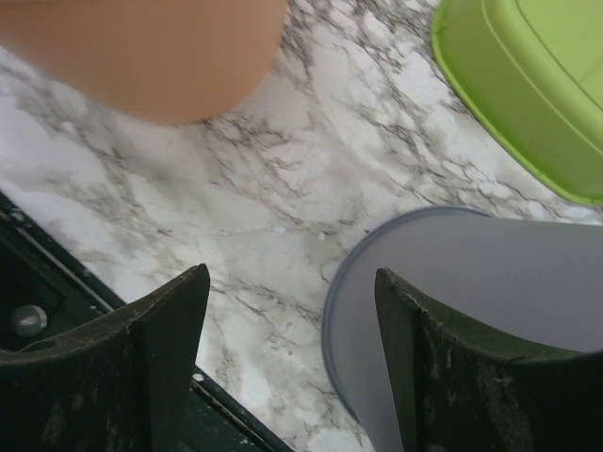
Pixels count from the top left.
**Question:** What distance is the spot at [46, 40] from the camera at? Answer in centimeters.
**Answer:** 17.1 centimeters

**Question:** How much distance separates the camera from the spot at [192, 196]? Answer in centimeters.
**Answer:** 36.0 centimeters

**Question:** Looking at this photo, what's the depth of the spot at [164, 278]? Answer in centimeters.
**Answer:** 35.9 centimeters

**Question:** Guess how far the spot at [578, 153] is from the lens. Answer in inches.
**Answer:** 12.6 inches

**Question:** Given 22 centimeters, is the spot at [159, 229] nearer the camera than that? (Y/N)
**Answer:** N

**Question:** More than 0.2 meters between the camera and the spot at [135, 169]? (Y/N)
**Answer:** Y

